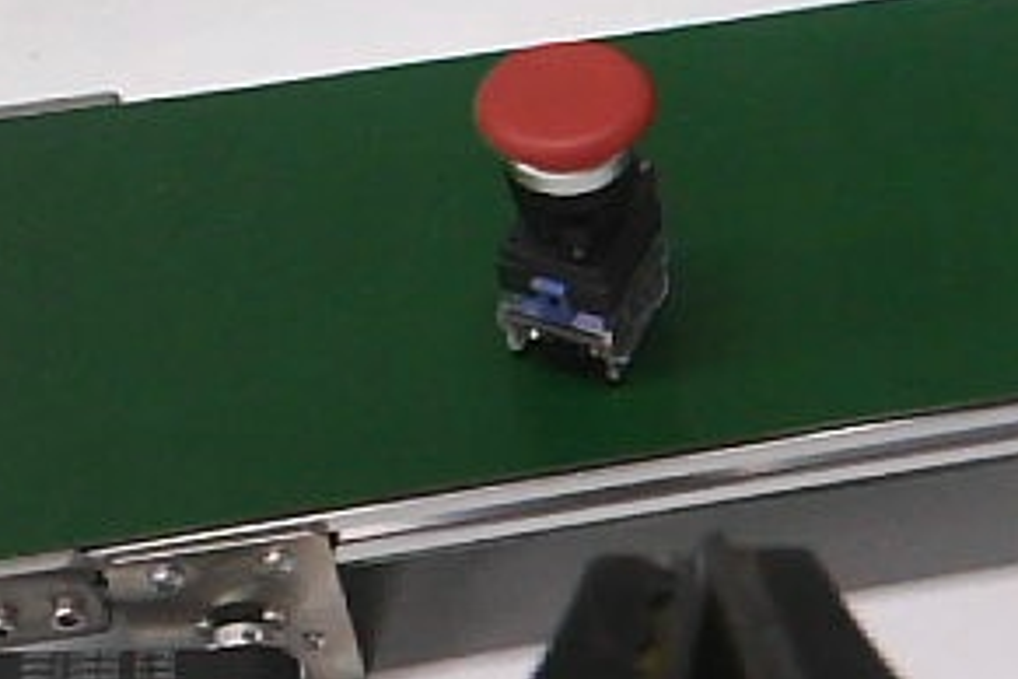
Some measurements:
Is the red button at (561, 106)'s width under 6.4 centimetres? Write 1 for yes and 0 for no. 1
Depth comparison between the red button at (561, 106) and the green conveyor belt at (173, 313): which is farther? The green conveyor belt.
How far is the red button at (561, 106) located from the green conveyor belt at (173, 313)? 13.3 centimetres.
